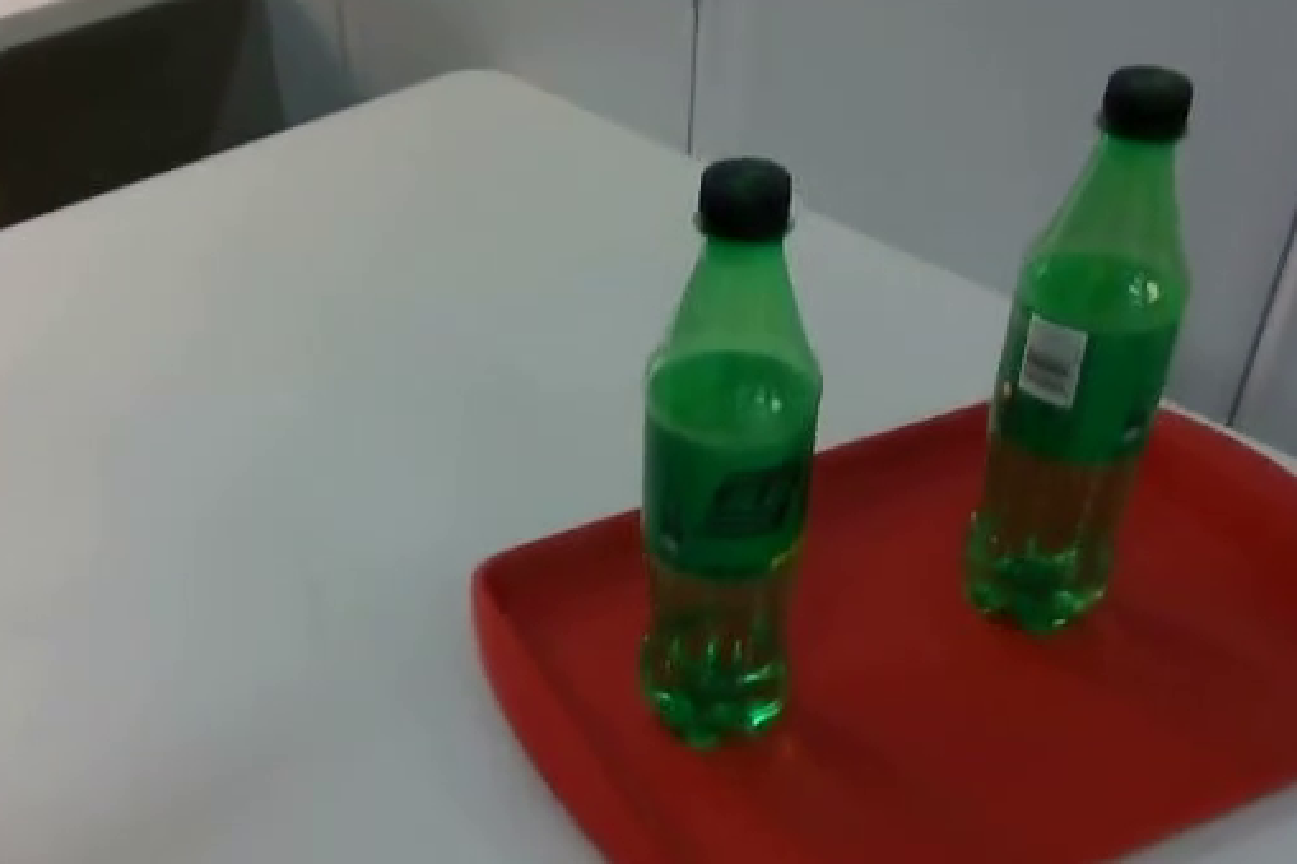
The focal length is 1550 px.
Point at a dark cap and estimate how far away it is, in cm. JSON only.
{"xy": [745, 200], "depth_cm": 48.9}
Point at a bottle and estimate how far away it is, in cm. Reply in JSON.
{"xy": [1102, 294], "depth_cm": 57.2}
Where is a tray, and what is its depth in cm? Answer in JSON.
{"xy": [954, 765], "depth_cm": 61.7}
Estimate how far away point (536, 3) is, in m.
1.11
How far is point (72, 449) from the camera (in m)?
0.80
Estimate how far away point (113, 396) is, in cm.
83.7
